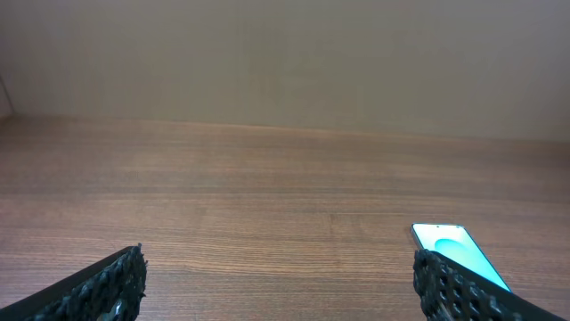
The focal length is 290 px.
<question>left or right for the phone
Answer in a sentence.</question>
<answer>The answer is right.</answer>
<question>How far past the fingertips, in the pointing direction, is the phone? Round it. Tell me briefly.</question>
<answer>About 20 cm, forward only.</answer>
